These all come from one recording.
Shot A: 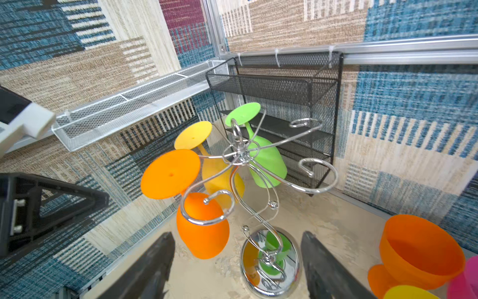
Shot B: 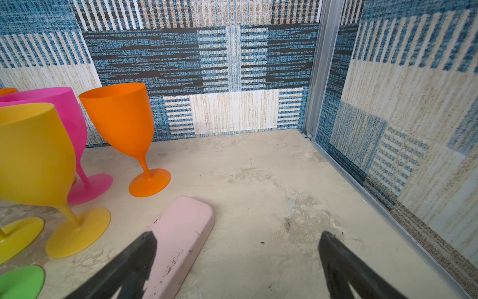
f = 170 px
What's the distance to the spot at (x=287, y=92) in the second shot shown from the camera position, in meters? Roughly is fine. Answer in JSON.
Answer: {"result_m": 0.49}
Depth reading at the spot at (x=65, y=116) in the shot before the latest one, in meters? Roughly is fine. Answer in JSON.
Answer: {"result_m": 0.37}
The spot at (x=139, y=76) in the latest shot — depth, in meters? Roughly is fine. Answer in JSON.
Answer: {"result_m": 0.43}
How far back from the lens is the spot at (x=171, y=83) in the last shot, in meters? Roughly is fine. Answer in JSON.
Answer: {"result_m": 0.44}
